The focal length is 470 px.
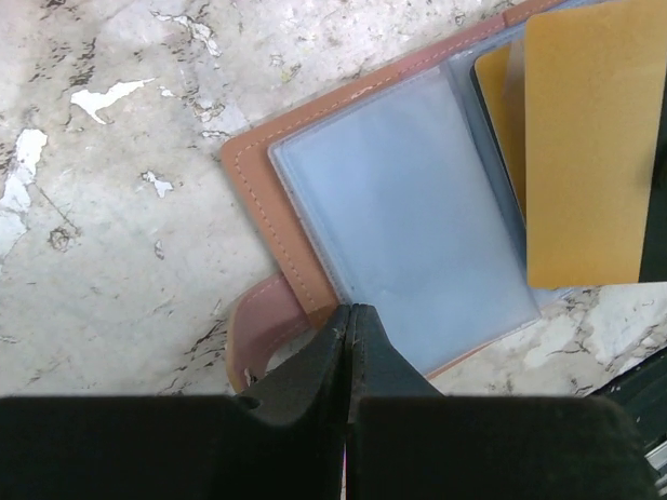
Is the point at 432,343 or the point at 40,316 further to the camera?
the point at 432,343

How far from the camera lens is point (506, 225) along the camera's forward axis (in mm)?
159

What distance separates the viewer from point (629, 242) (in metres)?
0.135

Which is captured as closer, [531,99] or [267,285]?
[531,99]

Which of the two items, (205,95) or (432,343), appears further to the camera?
(432,343)

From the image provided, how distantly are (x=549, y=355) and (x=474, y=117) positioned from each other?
0.336ft

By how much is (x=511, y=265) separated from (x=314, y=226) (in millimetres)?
74

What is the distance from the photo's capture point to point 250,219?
146mm

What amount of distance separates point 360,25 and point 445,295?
9.2 centimetres

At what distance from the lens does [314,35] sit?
0.139 m

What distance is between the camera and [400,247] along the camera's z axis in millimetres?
154

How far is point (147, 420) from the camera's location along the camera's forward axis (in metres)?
0.033

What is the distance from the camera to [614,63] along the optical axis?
0.372 feet

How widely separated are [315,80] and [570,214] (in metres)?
0.087

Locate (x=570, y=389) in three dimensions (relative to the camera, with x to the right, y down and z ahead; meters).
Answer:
(0.101, 0.059, 0.190)

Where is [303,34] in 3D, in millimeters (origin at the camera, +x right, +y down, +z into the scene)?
(-9, -63, 138)

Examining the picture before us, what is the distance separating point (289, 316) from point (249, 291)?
15 mm

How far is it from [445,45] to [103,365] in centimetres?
14.4

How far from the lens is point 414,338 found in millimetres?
163

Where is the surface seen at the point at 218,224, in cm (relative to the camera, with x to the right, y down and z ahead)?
(-3.4, -0.8, 14.4)

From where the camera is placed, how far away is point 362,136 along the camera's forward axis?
14.4 centimetres
